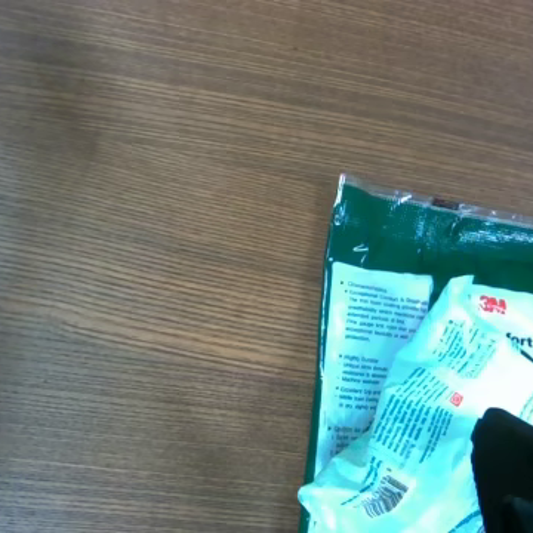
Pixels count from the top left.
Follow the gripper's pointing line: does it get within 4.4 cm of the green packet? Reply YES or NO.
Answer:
NO.
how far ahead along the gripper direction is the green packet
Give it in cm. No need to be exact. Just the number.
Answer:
16
